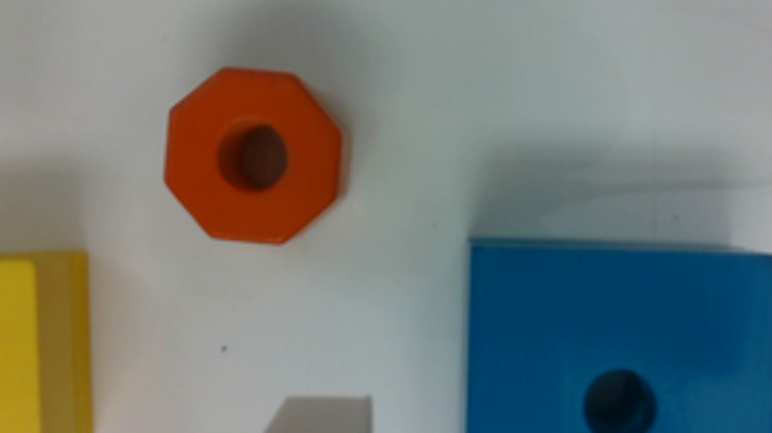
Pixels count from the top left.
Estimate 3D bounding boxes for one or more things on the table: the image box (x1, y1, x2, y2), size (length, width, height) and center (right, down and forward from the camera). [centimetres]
1. orange octagonal block: [166, 69, 342, 244], [3.8, 3.8, 2.9], [-2.9, -1.4, 21.4] cm

